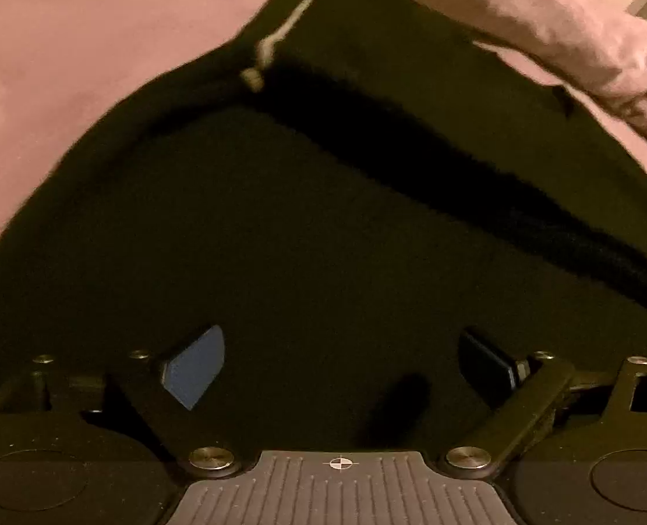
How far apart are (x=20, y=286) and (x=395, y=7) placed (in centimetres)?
32.8

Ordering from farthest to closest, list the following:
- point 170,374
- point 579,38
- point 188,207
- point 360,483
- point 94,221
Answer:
point 579,38 → point 188,207 → point 94,221 → point 170,374 → point 360,483

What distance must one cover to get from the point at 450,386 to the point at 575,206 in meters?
0.17

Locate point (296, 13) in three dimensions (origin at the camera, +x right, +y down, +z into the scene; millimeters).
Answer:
(-19, -162, 251)

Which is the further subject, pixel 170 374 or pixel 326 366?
pixel 326 366

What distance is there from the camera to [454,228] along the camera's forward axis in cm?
22.2

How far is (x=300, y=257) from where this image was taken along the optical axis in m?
0.17

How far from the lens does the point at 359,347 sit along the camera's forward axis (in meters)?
0.16

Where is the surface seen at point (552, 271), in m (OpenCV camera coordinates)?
(0.139, 0.008, 0.240)

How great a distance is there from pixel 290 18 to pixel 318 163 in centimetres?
11.4

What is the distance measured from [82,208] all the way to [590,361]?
10.31 inches

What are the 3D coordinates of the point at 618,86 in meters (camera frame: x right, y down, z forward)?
(0.430, -0.248, 0.489)

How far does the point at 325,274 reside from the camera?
0.559 feet

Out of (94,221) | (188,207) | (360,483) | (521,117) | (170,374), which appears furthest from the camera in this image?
(521,117)

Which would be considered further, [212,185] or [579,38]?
[579,38]

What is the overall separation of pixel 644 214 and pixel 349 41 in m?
0.33

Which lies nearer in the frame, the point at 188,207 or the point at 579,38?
the point at 188,207

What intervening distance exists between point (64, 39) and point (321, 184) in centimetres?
18.1

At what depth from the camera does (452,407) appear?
16.2cm

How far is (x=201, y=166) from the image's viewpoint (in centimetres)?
17.8

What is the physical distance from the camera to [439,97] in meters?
0.28

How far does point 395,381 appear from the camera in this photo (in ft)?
0.52

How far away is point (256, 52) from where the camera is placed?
0.21m
